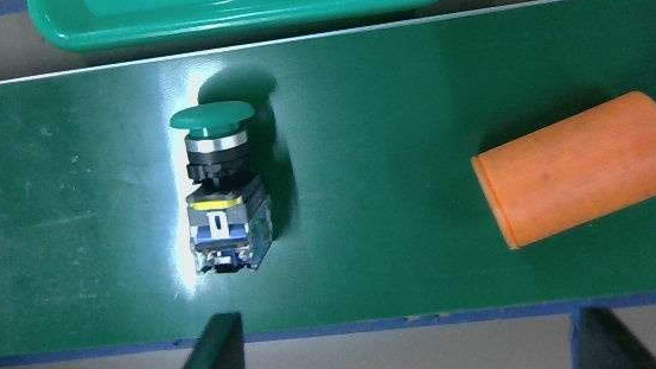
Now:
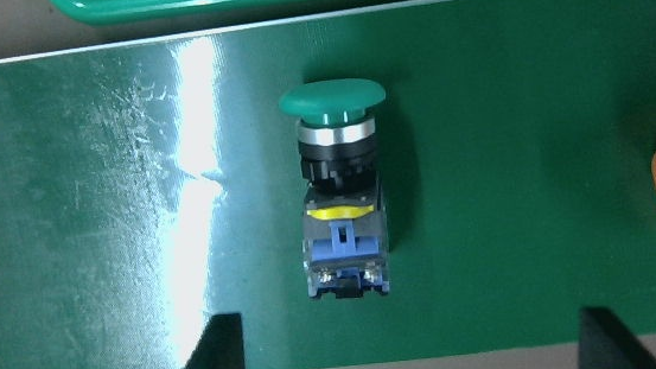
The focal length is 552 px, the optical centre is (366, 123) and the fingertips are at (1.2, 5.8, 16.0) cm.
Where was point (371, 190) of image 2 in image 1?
[243, 187]
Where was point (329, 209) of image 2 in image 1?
[204, 202]
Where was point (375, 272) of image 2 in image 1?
[246, 252]
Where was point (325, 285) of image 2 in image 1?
[209, 263]
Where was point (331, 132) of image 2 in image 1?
[211, 142]
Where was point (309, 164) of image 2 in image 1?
[191, 167]
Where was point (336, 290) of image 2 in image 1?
[217, 266]
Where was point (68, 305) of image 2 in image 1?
[21, 283]
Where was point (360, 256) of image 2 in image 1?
[231, 239]
